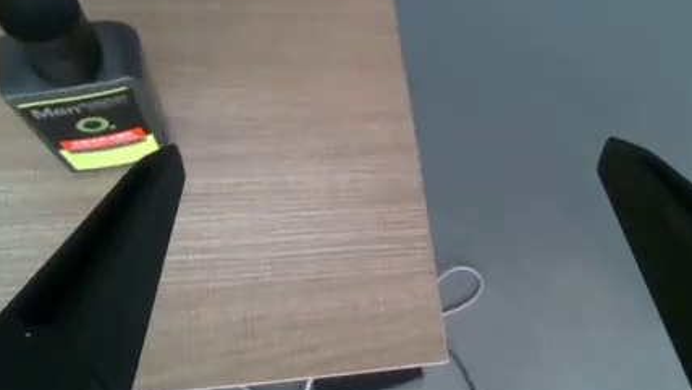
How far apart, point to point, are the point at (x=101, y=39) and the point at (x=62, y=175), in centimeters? 9.9
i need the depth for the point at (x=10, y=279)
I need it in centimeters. 28.7
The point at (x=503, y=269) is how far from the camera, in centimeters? 111.6
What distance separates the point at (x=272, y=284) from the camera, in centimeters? 31.1
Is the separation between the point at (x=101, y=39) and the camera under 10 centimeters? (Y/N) N
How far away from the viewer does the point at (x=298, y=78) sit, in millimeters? 352
